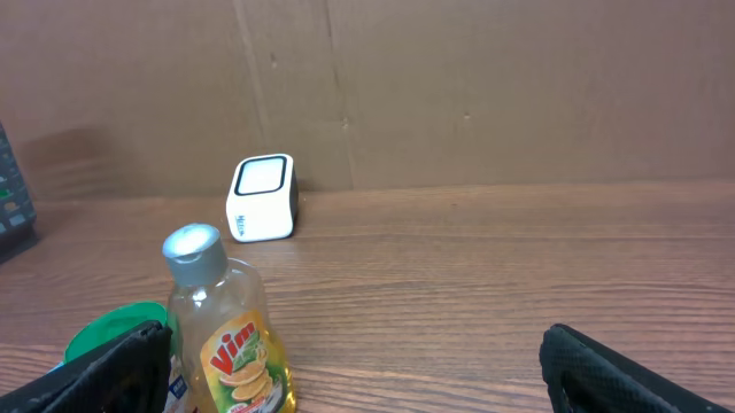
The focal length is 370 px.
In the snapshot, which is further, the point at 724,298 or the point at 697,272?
the point at 697,272

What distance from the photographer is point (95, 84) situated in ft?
2.187

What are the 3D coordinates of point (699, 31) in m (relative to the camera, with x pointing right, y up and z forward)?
(0.420, 0.217, 0.463)

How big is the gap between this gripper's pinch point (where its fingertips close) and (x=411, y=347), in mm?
252

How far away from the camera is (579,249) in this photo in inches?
16.64

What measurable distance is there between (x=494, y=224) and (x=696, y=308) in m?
0.218

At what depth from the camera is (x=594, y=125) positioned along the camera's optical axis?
1.750 feet

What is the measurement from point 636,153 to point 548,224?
199mm

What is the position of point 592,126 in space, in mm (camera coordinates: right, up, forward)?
(330, 113, 535)

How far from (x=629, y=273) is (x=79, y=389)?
447mm

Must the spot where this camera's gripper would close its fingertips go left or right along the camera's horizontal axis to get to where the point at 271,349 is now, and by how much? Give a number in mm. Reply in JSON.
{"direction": "left", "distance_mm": 63}

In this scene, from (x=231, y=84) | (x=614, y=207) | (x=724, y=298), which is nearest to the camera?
(x=724, y=298)

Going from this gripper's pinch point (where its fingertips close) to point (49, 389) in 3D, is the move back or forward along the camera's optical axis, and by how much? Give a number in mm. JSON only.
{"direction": "back", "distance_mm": 35}

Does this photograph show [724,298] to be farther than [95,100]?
No

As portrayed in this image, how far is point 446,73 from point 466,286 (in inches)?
12.46

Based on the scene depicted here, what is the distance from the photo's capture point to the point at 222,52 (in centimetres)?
59.4

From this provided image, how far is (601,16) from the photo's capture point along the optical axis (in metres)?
0.475

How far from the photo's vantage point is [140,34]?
1.997ft

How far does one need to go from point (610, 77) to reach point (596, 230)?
21.7 centimetres

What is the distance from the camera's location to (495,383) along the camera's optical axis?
0.283 m

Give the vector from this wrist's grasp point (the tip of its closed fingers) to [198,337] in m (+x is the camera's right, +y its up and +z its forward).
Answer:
(-0.098, -0.043, 0.123)

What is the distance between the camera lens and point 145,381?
3.27 inches

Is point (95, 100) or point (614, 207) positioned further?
point (95, 100)

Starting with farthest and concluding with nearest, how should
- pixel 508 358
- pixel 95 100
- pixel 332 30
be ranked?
pixel 95 100
pixel 332 30
pixel 508 358

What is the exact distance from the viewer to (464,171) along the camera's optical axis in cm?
60.2

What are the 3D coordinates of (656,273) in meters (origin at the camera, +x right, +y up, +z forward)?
(0.293, -0.069, 0.370)

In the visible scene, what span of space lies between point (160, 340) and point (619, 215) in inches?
21.41
